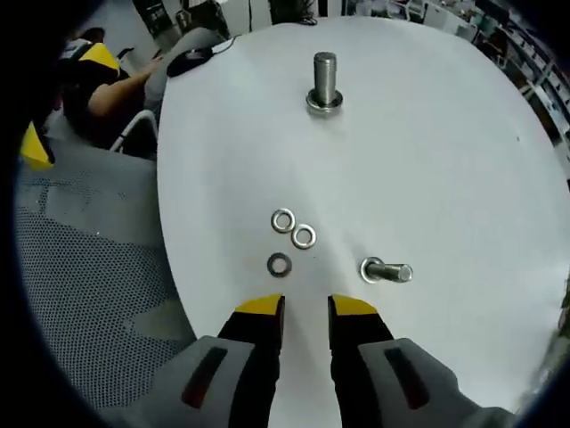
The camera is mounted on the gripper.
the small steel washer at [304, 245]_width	0.018 metres
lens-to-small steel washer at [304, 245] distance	0.142 metres
